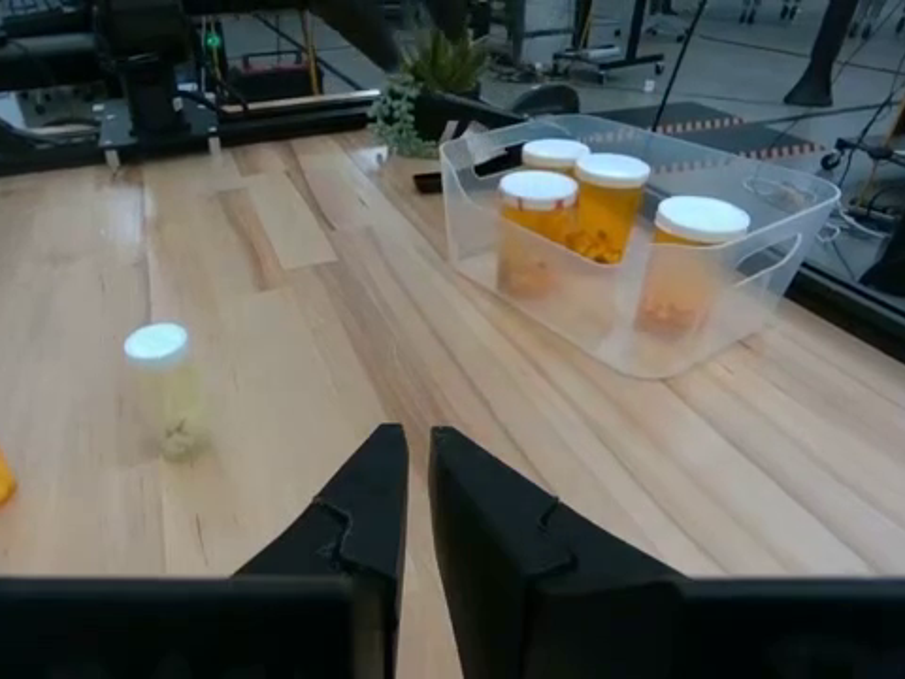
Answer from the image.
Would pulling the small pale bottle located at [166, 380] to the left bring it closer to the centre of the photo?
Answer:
no
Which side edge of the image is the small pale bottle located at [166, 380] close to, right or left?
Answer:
left
